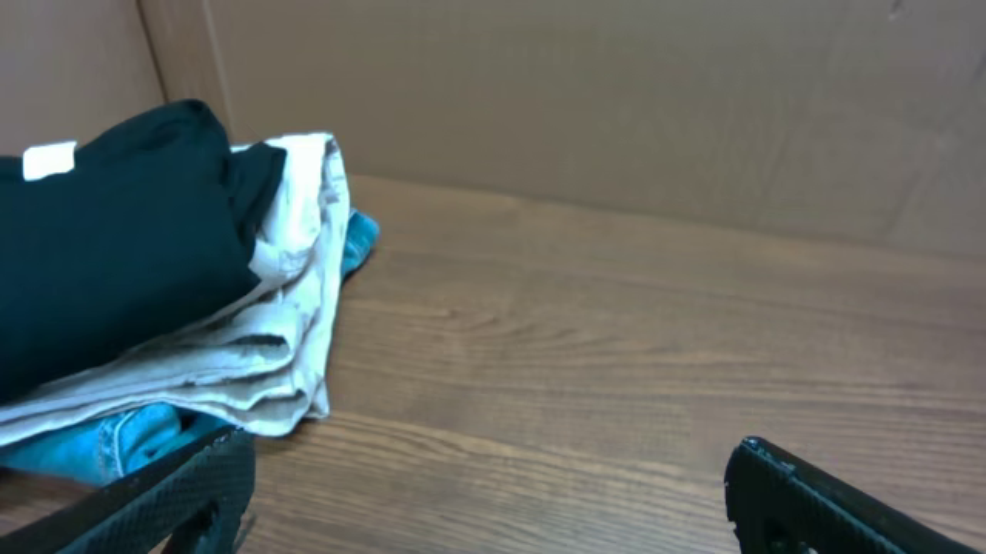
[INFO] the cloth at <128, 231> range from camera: 0.229m
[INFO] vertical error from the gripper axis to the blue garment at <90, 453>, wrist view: 0.101m down
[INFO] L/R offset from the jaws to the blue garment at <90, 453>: 0.186m left
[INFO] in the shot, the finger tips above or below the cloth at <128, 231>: below
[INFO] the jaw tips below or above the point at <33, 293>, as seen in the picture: below
